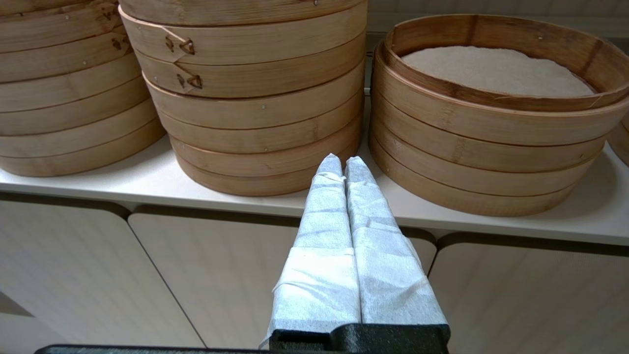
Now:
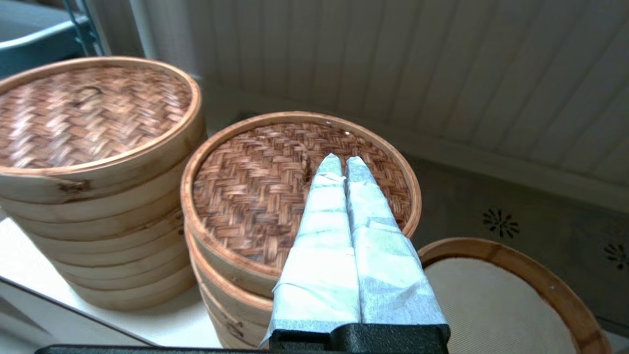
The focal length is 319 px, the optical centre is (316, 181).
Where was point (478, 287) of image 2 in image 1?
[464, 59]
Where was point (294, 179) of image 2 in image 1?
out of view
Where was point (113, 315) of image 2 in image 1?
[57, 180]
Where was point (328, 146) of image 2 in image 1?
out of view
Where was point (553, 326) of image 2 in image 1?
[550, 70]
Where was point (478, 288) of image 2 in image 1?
[464, 59]
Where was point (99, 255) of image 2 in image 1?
[8, 58]
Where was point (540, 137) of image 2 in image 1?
out of view
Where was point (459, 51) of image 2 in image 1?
out of view
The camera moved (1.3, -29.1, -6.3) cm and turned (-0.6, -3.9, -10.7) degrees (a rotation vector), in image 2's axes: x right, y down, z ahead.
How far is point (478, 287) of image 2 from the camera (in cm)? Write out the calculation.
In image 1: (464, 59)
Lens distortion: small
Corrected for the turn = (464, 59) rotated by (0.6, 3.9, 10.7) degrees = (513, 83)
Shift in y = 83 - 287 = -204 px
Pixels from centre = 83 - 181 = -98 px
Depth = (focal length * move down - pixels from centre * move ahead) / shift = (319 * (-29.1) - (-98) * (-6.3)) / (-204) = (-9282.9 - 617.4) / (-204) = -9900.3 / (-204) = 48.5 cm
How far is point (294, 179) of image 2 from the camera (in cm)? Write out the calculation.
In image 1: out of view, so can't triangulate
Estimated depth: about 36.4 cm
